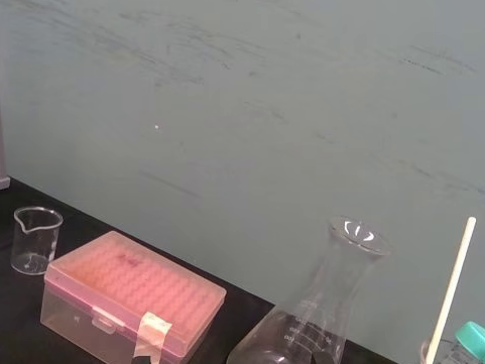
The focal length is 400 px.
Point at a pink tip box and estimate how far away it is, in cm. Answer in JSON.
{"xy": [104, 288], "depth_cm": 28.4}
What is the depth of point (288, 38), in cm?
57.4
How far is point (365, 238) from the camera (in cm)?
25.6
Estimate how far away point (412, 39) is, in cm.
52.6
